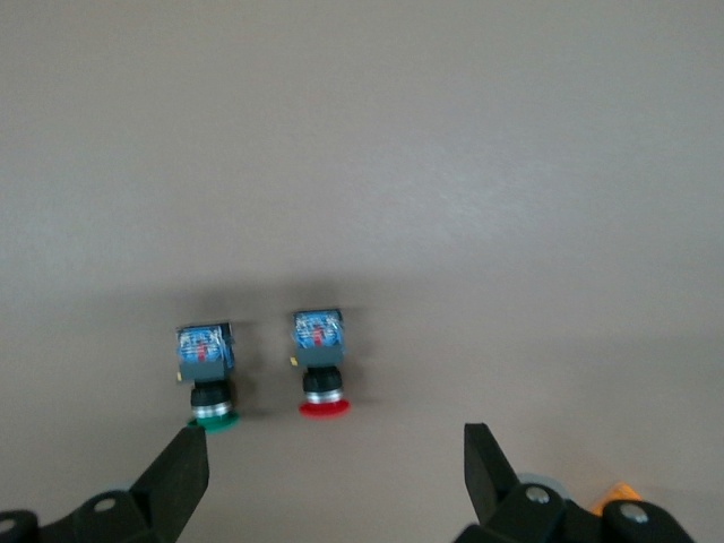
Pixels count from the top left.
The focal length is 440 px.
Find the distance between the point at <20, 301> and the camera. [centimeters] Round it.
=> roughly 35 centimeters
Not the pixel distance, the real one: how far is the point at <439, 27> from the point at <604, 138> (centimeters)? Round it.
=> roughly 15 centimeters
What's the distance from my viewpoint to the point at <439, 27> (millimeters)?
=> roughly 323 millimeters
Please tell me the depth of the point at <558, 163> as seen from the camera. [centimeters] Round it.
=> roughly 33 centimeters
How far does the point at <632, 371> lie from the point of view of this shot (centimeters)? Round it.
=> roughly 34 centimeters
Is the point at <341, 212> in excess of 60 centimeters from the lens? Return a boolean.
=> false
